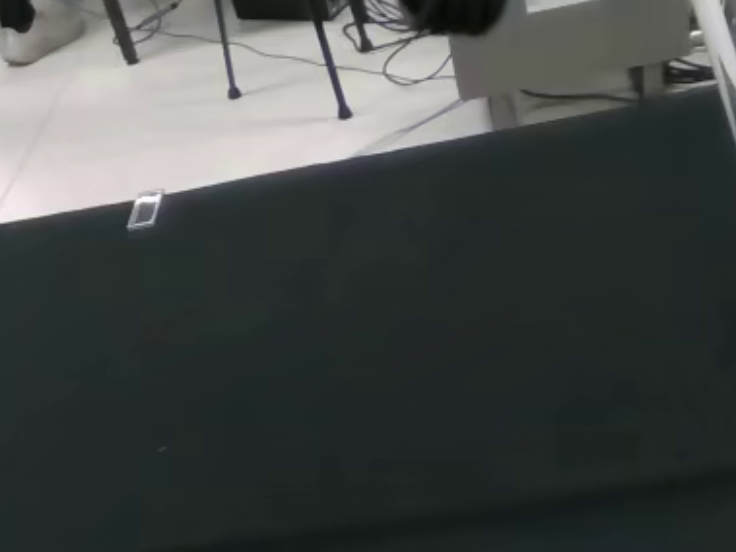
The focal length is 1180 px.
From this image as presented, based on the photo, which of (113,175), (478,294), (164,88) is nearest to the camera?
(478,294)

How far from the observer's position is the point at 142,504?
562 millimetres

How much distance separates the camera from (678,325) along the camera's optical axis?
58.2 cm

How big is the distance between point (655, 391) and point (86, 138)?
2395 mm

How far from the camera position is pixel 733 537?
0.468 metres

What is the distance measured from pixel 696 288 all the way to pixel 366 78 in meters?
2.164

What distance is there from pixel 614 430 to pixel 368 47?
7.888 feet

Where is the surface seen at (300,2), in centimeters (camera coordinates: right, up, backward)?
(-17.4, 70.3, -305.3)

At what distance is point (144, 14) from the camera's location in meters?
3.366

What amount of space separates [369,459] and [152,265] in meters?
0.254

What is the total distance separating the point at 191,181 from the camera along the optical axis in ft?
8.115

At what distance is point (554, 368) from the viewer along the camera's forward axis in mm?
577

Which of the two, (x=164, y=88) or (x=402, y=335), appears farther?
(x=164, y=88)

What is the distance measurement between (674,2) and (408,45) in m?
0.819

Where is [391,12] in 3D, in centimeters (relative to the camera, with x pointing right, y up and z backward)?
(5.9, 66.6, -299.2)

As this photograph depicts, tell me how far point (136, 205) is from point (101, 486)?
28.5 cm

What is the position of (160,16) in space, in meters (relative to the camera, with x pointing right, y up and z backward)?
(-0.578, 0.724, -3.325)

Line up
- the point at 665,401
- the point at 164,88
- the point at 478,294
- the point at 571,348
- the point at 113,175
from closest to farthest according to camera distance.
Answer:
the point at 665,401
the point at 571,348
the point at 478,294
the point at 113,175
the point at 164,88

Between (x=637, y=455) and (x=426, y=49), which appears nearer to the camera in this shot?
(x=637, y=455)

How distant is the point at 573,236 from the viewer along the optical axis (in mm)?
668

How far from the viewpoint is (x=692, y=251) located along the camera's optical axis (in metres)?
0.631

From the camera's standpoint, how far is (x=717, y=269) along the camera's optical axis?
2.013ft

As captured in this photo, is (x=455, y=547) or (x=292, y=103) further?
(x=292, y=103)
